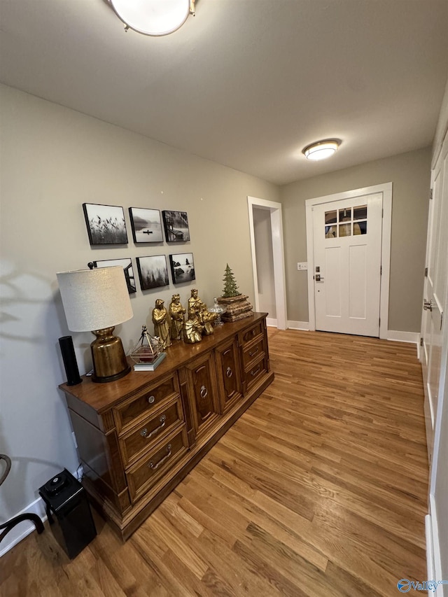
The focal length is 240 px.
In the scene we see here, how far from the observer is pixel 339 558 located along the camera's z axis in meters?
1.10

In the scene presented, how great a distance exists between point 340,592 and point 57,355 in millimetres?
1788

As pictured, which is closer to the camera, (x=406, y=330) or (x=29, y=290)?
(x=29, y=290)

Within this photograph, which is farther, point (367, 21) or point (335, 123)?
point (335, 123)

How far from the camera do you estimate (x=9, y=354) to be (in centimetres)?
127

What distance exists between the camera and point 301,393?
7.73ft

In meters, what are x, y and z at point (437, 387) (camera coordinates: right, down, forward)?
(1.18, 0.49, 1.32)

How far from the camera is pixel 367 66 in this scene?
4.48 ft

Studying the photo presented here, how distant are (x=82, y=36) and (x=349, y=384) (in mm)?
3068

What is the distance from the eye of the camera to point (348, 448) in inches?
66.1

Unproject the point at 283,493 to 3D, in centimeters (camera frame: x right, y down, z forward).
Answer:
(35, 115, 142)

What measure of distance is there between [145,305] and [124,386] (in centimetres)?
75

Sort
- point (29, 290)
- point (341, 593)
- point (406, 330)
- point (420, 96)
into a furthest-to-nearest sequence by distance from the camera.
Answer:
point (406, 330) → point (420, 96) → point (29, 290) → point (341, 593)

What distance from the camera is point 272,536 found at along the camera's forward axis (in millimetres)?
1205

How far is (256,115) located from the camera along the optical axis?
68.9 inches

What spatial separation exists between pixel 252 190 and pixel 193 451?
2.99 meters

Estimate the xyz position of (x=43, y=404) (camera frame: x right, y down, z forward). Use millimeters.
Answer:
(-1055, 623, 1397)

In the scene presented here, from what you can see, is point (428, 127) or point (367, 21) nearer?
point (367, 21)

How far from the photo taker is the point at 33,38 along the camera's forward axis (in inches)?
40.1

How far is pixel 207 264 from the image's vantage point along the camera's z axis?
2.49 m

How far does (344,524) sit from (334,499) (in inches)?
5.1

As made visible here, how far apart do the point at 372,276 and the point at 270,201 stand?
1.80 meters

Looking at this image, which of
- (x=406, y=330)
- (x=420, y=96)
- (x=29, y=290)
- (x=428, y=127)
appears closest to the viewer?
(x=29, y=290)
